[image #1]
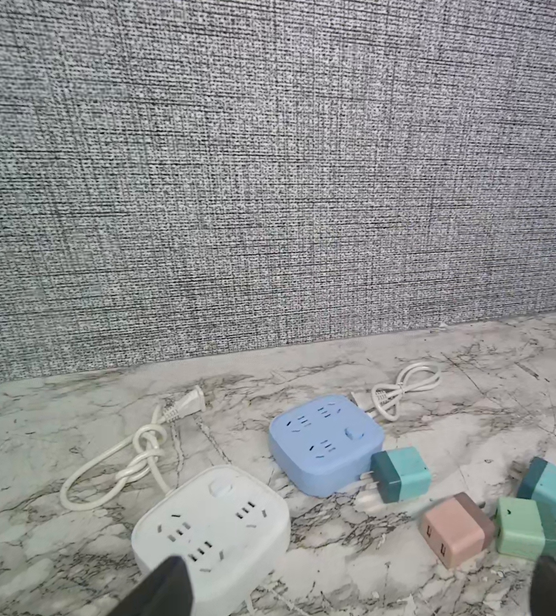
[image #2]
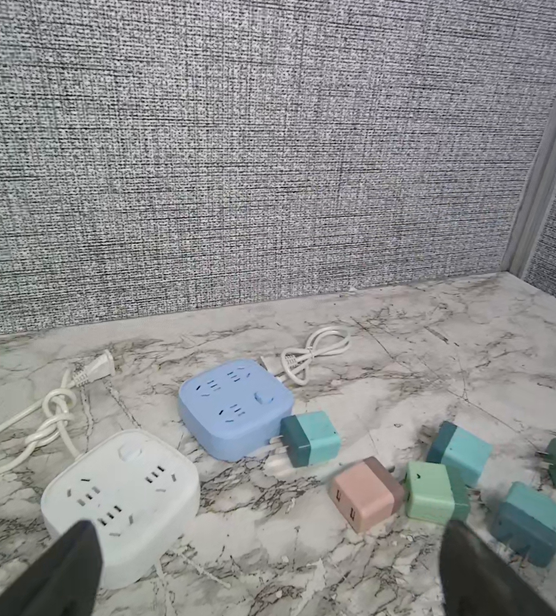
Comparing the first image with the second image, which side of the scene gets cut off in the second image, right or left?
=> Left
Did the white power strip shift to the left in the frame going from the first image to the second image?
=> Yes
